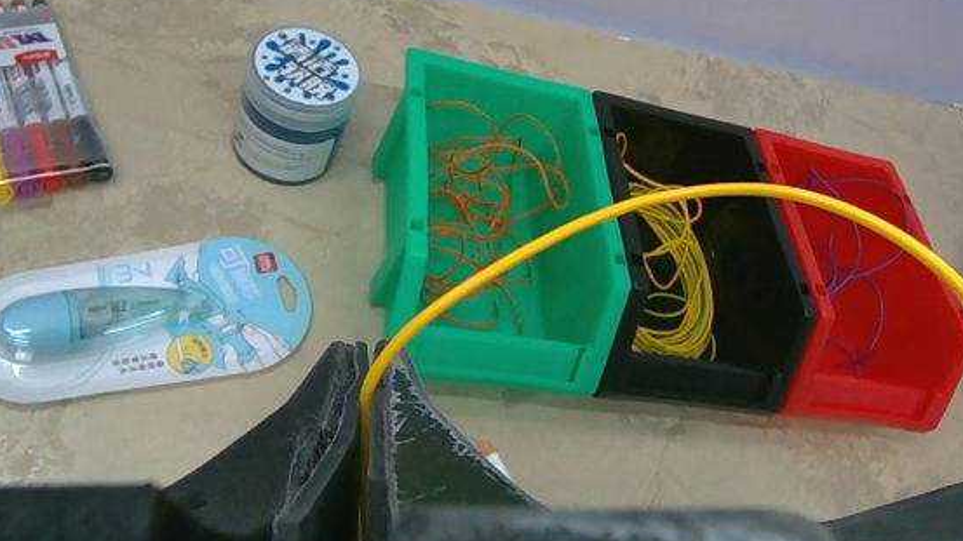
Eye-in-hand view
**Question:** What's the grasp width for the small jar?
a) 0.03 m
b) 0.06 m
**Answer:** b

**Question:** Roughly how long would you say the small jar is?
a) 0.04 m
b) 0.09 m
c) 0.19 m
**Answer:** b

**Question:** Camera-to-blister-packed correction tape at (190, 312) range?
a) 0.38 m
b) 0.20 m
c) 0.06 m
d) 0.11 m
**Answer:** a

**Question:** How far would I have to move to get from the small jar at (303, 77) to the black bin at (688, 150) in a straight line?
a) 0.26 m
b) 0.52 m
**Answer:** a

